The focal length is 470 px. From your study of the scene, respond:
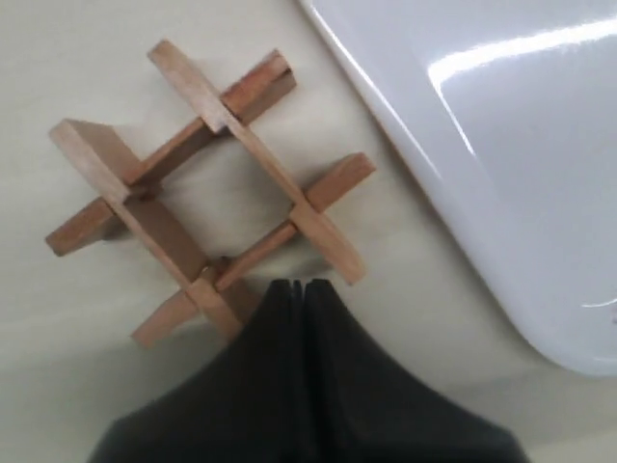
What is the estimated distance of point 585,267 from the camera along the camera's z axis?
13.6cm

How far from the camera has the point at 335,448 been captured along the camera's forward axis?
0.05 meters

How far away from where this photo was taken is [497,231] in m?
0.13

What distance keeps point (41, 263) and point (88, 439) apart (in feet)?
0.18

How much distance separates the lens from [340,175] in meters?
0.12

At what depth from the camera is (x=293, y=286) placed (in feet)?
0.37

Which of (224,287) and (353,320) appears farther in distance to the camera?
(224,287)

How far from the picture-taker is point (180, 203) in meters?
0.14

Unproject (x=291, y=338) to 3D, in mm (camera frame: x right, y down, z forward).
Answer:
(-3, 24, 88)

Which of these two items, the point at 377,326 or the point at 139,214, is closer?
the point at 139,214

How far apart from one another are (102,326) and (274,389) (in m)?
0.10

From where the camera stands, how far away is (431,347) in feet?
0.46

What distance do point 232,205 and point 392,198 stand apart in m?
0.05

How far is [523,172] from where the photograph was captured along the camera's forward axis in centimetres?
13.4

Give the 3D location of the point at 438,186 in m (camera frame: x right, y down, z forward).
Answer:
(0.037, -0.007, 0.133)

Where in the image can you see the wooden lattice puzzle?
(254, 155)

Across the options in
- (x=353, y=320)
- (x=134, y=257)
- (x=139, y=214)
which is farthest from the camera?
(x=134, y=257)

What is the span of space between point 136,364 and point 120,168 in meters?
0.06
